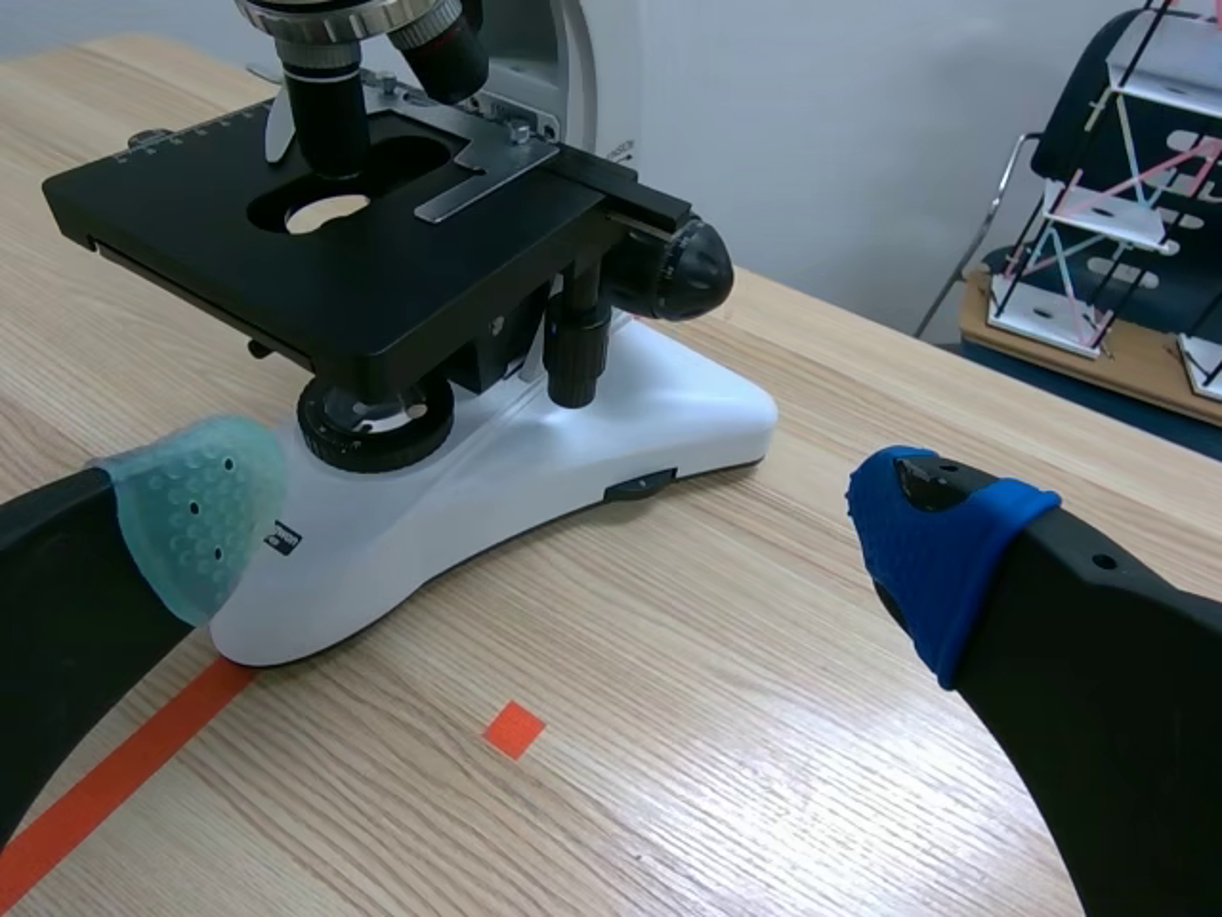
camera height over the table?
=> 32 centimeters.
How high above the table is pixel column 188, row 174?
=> 19 centimeters.
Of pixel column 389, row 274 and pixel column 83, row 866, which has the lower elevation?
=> Pixel column 83, row 866.
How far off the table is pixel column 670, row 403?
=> 5 centimeters.
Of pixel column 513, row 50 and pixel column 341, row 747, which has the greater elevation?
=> Pixel column 513, row 50.
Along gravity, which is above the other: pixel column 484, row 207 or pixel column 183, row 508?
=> Pixel column 183, row 508.
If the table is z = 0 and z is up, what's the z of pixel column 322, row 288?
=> 19 centimeters.
